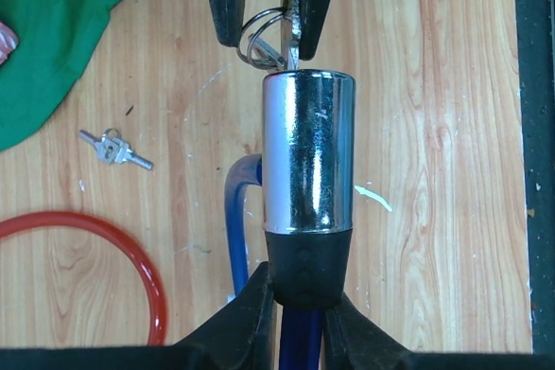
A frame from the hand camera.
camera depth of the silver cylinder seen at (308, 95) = 9.6 centimetres
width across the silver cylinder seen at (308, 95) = 2.3 centimetres
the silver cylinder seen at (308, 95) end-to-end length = 3.8 centimetres
